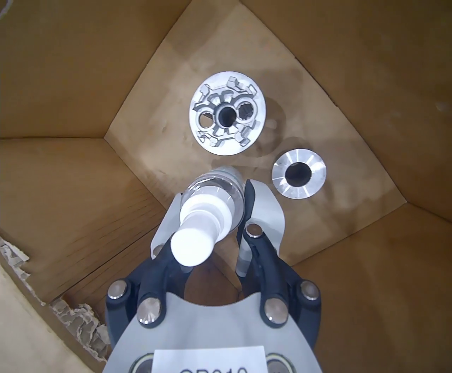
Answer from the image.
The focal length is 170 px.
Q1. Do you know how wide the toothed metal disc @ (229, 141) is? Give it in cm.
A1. 6.0

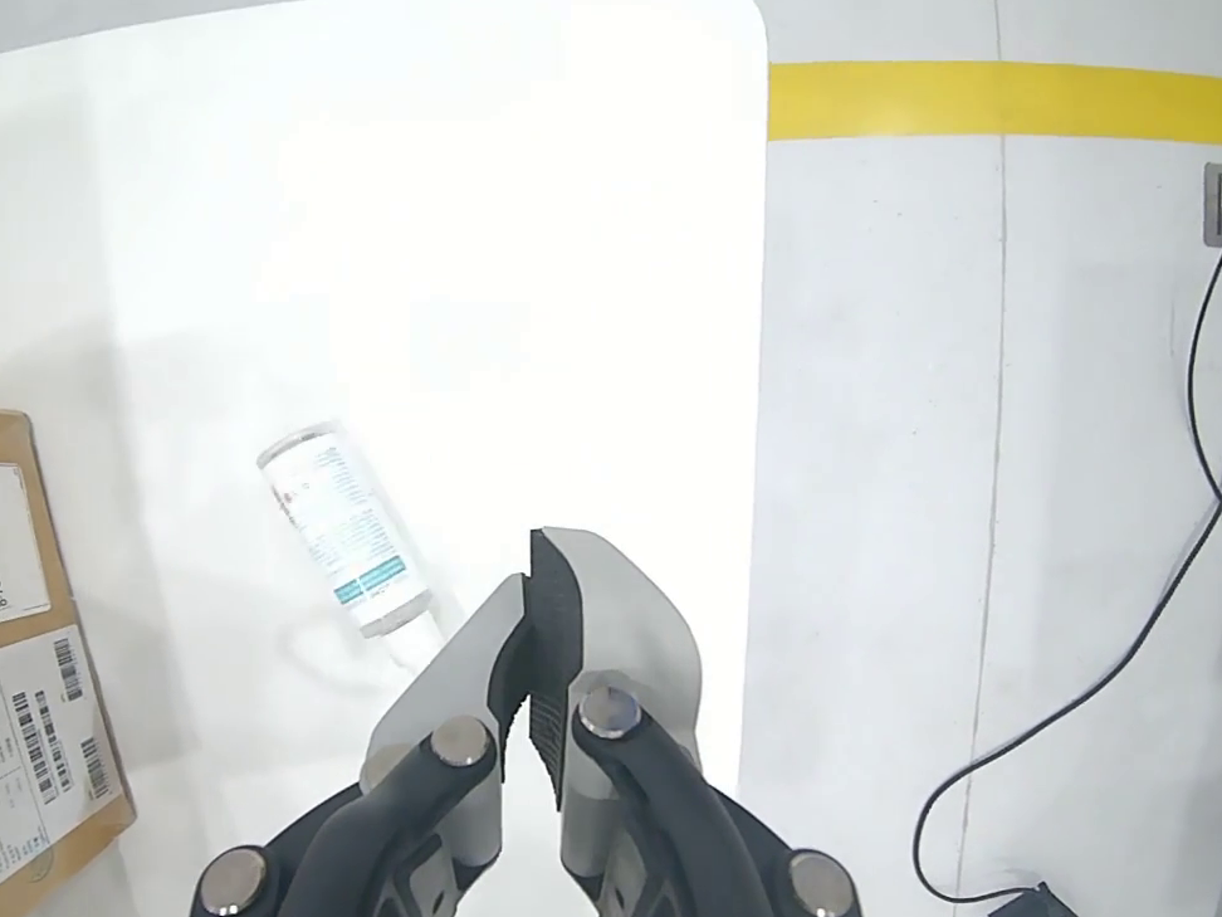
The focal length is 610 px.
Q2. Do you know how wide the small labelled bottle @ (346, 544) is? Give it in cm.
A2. 4.7

